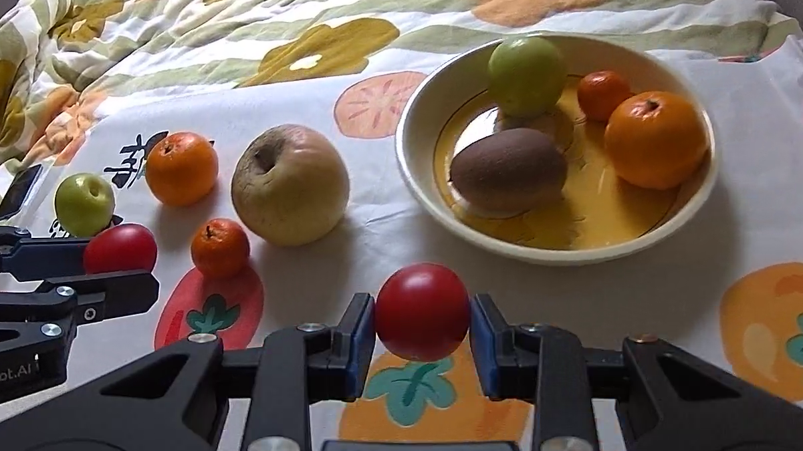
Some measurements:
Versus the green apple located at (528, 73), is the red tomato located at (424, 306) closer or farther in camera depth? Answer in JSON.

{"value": "closer"}

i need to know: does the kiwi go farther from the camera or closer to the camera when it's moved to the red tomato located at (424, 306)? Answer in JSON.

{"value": "closer"}

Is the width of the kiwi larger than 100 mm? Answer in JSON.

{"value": false}

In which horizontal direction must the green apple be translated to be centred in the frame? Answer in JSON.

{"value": "left"}

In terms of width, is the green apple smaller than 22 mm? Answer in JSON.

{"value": false}

